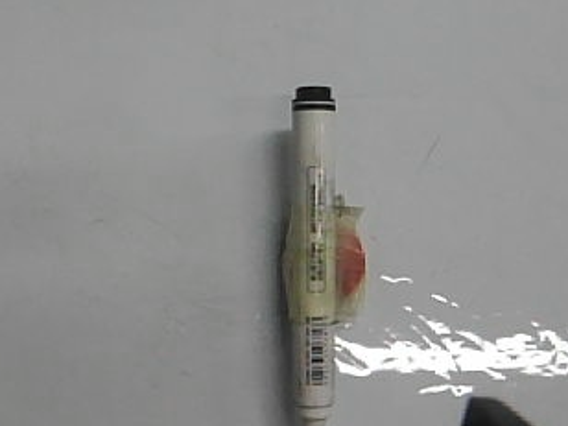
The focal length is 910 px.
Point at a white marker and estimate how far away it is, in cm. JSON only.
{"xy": [310, 248], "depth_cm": 31.3}
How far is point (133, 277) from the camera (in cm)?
33.8
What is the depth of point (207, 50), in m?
0.35
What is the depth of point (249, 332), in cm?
33.6
